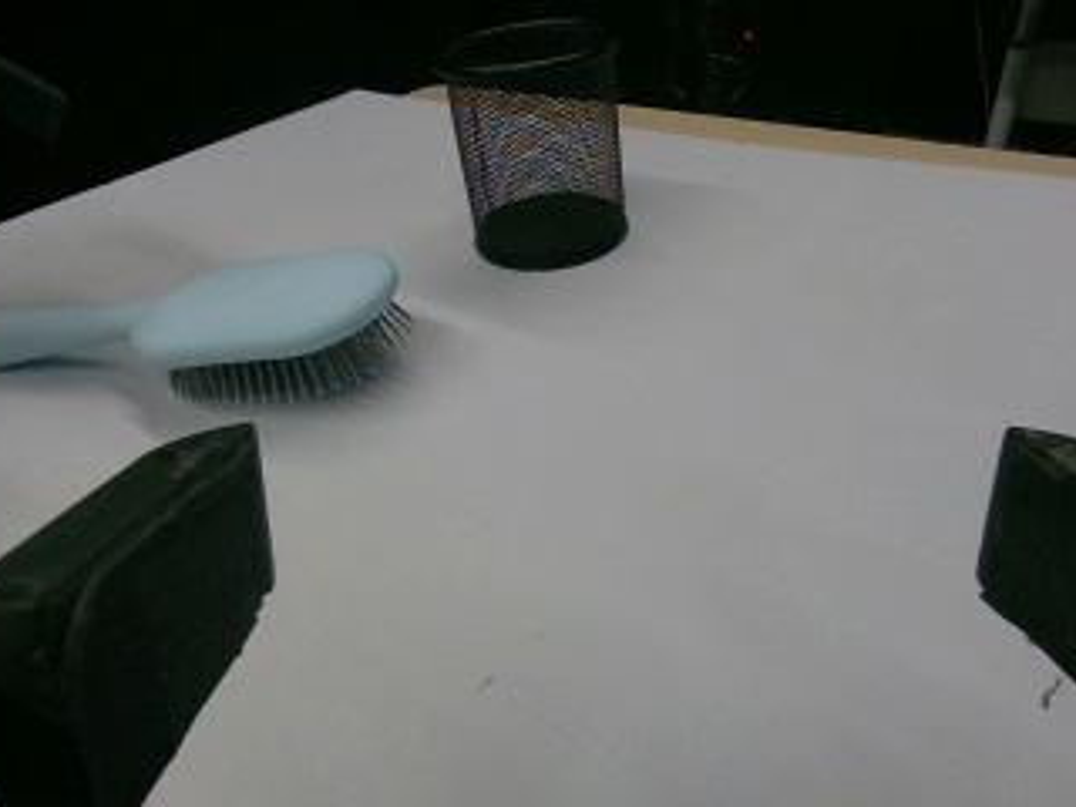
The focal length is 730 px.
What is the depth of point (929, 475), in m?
0.232
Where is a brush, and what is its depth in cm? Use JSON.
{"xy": [277, 327], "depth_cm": 27.1}
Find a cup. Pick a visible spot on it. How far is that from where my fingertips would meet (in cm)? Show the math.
Where the fingertips would meet: pixel (614, 444), depth ≈ 11.2 cm
Cup: pixel (529, 72), depth ≈ 30.6 cm
Ahead = object depth − fingertip depth = 30.6 − 11.2 = 19.4 cm
Right of the fingertips ≈ -2.0 cm
Down from the fingertips ≈ -14.5 cm
Distance = √(ahead² + right² + down²) = √(19.4² + (-2.0)² + (-14.5)²) = 24.3 cm
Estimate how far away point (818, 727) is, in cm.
17.4
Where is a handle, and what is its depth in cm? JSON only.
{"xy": [1, 334], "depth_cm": 33.4}
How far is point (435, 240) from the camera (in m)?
0.411
